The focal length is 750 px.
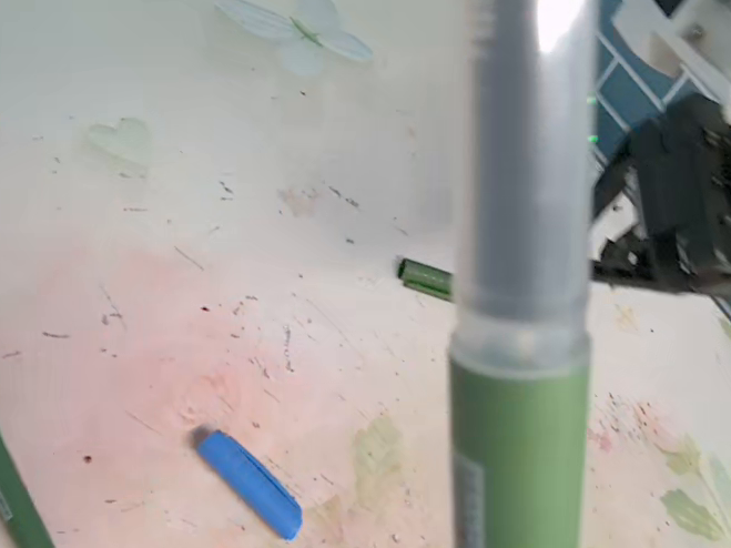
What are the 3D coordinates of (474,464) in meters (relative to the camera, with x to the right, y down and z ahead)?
(0.009, 0.015, 0.060)

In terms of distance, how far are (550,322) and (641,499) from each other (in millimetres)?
448

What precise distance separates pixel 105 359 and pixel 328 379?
4.25 inches

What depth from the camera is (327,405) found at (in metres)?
0.407

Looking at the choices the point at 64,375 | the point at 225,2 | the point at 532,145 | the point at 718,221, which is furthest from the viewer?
the point at 225,2

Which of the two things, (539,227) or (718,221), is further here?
(718,221)

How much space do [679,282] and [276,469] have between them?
8.40 inches

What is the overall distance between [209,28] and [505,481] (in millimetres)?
524

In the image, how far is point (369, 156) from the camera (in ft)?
1.756

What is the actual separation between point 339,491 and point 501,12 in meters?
0.352

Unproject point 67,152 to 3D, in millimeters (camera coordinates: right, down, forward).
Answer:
(-151, -58, 439)

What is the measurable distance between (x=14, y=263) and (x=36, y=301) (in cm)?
2.1

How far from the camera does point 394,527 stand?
0.379 meters

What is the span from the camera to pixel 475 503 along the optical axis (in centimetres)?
6.1

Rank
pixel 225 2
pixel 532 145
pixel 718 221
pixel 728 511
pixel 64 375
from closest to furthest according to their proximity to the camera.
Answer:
pixel 532 145, pixel 718 221, pixel 64 375, pixel 728 511, pixel 225 2

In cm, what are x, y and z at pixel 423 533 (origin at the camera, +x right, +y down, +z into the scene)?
(3.3, 12.7, 38.4)

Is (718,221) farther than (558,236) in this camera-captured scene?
Yes

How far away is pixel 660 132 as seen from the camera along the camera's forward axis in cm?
26.1

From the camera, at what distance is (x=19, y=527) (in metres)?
0.317

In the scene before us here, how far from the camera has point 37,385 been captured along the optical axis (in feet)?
1.176

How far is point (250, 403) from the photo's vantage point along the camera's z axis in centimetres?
39.1

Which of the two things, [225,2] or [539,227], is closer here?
[539,227]

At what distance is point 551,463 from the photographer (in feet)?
0.192
